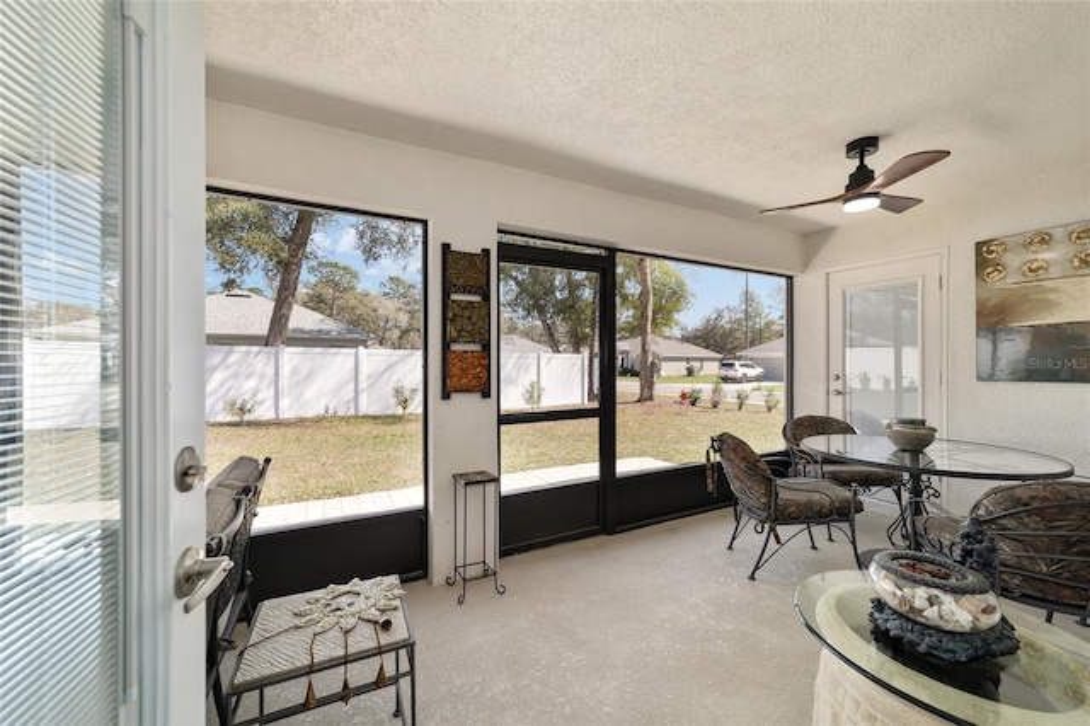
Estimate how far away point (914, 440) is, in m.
2.752
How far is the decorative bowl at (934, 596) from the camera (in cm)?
127.8
